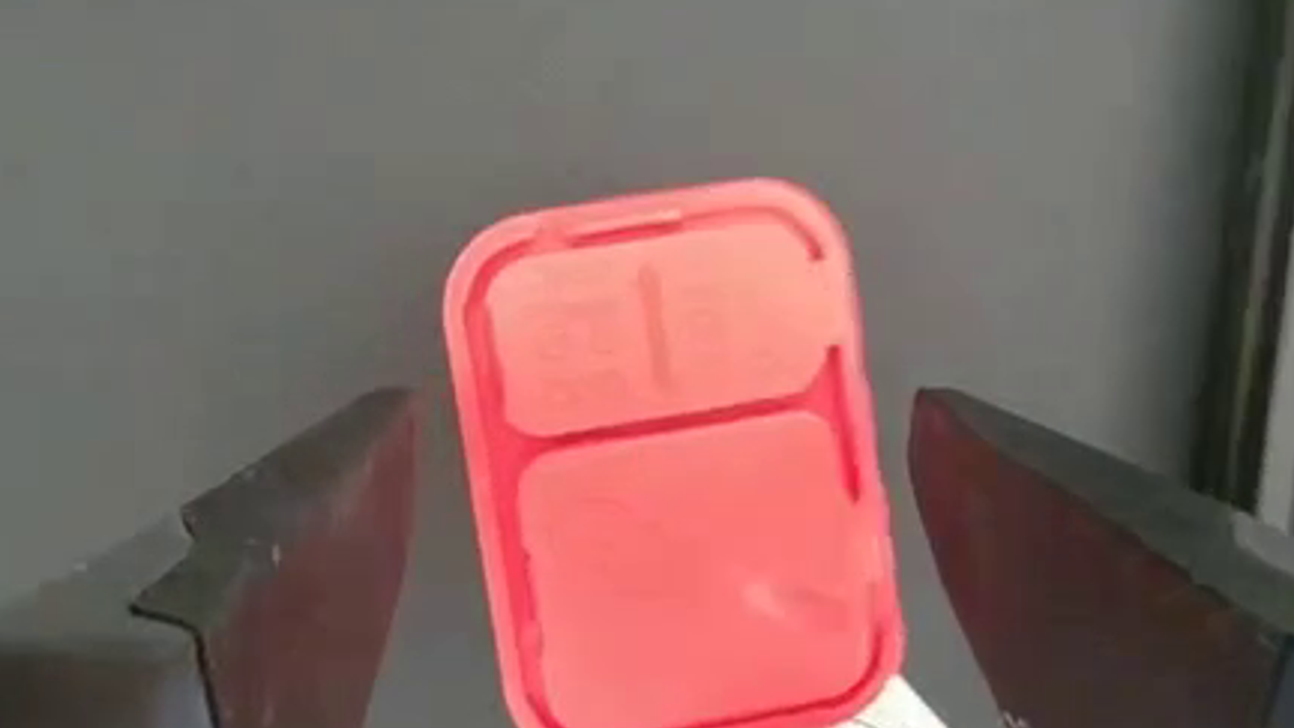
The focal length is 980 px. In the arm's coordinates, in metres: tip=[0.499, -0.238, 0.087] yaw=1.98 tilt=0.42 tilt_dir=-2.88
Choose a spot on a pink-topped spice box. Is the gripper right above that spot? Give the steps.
Pink-topped spice box: pixel (678, 465)
Where the gripper would land: (662, 429)
Offset right in the picture ~ 0.002 m
Offset up in the picture ~ -0.004 m
Picture right, in the arm's axes = (cos(yaw), sin(yaw)) = (cos(1.98), sin(1.98)) = (-0.398, 0.917)
Picture up, in the arm's axes = (-sin(yaw), cos(yaw)) = (-0.917, -0.398)
Move = offset right * picture right + offset up * picture up = 0.002 * (-0.398, 0.917) + (-0.004) * (-0.917, -0.398) = (0.003, 0.003) m
Goal = tip + move = (0.499, -0.238) + (0.003, 0.003) = (0.502, -0.235) m
Distance to move = sqrt(0.003**2 + 0.003**2) = 0.004 m
Lined up (within 0.02 m)? 0.004 < 0.02, so yes
